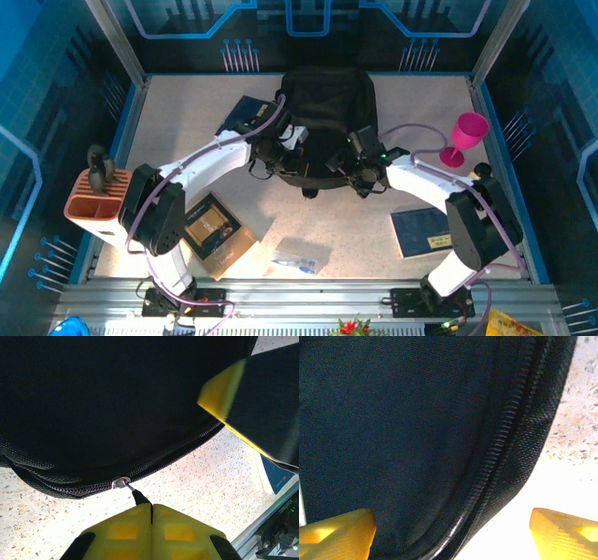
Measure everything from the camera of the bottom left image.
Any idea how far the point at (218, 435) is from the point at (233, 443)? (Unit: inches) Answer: 1.5 inches
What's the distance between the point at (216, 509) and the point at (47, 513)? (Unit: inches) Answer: 9.5 inches
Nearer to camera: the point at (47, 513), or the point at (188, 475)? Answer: The point at (47, 513)
